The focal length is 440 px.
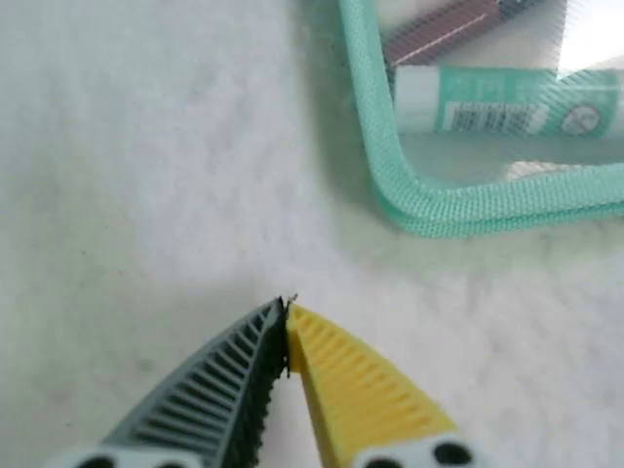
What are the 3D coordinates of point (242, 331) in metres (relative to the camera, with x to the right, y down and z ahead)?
(-0.018, 0.025, 0.115)

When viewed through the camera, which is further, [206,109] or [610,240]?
[206,109]

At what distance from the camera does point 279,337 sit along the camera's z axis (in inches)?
4.83

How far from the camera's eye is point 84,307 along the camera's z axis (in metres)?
0.15

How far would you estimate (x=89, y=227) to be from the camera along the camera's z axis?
154 mm

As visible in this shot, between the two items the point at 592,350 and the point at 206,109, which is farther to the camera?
the point at 206,109

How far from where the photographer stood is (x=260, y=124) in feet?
0.50

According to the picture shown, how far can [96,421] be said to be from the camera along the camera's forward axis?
0.465 feet

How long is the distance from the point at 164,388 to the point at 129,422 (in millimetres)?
10

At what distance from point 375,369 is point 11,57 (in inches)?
7.03

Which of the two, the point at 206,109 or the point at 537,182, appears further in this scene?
the point at 206,109

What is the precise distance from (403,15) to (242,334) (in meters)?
0.12

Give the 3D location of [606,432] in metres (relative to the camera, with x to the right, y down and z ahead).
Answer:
(0.084, 0.057, 0.125)

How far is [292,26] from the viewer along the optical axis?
0.520 feet

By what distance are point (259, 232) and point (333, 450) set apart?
80mm

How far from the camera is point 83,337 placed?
0.485 ft

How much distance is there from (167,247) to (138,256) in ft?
0.03

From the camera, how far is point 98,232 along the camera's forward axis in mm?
154

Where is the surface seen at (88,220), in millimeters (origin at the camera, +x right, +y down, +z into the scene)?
(-78, -5, 155)

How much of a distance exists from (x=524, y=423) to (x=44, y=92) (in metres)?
0.20

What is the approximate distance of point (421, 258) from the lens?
140mm
